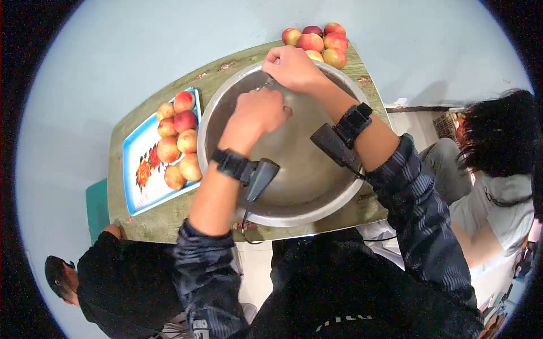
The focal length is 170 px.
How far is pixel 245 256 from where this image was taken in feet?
3.81

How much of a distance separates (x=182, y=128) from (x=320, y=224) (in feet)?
1.46

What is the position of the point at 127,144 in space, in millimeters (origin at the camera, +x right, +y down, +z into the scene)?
(-608, -137, 478)

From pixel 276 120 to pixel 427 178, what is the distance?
0.841 ft

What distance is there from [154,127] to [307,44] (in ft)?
1.90

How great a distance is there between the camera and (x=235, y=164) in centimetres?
24.0

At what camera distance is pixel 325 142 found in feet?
0.82

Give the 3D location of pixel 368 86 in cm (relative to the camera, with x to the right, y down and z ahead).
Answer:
(23.7, -25.1, 37.9)

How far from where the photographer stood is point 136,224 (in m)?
0.47

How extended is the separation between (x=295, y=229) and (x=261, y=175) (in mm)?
182

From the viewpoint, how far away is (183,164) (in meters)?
0.39

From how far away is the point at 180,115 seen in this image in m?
0.42

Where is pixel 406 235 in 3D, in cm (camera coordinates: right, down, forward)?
(18.5, 8.3, 19.7)

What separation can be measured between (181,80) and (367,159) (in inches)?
26.35

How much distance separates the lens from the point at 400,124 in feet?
3.35

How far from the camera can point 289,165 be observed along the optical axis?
1.217 ft

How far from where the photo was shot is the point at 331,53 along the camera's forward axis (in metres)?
0.35

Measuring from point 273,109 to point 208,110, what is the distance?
16.2 centimetres
